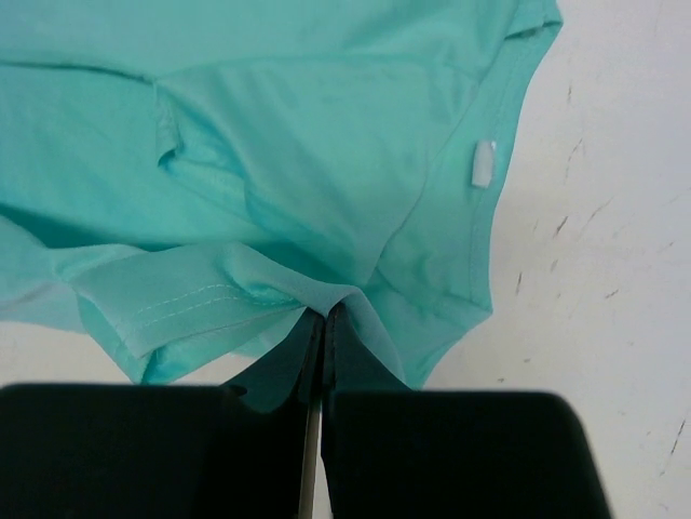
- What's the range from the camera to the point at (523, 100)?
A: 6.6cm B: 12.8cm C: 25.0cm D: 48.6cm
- C
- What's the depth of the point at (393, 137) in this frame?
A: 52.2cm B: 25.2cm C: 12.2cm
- B
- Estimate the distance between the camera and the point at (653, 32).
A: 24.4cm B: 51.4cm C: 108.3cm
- A
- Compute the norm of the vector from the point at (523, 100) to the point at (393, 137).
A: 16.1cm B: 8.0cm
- B
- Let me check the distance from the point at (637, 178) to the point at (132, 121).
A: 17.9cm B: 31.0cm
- B
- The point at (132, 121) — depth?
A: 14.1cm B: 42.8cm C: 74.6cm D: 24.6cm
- D
